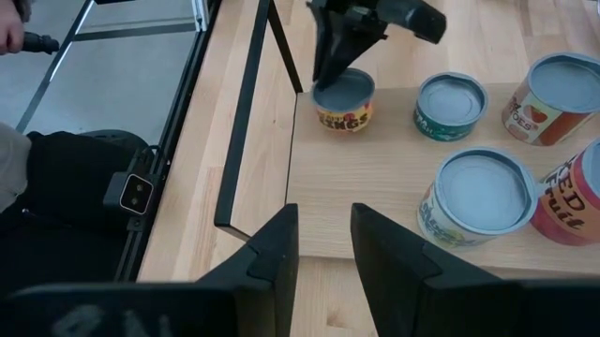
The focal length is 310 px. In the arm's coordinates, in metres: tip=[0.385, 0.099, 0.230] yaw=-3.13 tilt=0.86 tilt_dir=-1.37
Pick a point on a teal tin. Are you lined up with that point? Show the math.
Teal tin: at (450, 105)
Where the gripper would land if it went straight down: (359, 290)
Error right in the picture ~ 0.108 m
Error up in the picture ~ 0.167 m
Picture right, in the arm's axes = (cos(yaw), sin(yaw)) = (cos(-3.13), sin(-3.13)) = (-1.000, -0.012)
Picture up, in the arm's axes = (-sin(yaw), cos(yaw)) = (0.012, -1.000)
Move = error right * picture right + error up * picture up = 0.108 * (-1.000, -0.012) + 0.167 * (0.012, -1.000) = (-0.106, -0.168) m
Target = tip + move = (0.385, 0.099) + (-0.106, -0.168) = (0.279, -0.069) m
Distance to move = sqrt((-0.106)**2 + (-0.168)**2) = 0.199 m
Lined up (within 0.02 m)? 0.199 >= 0.02, so no
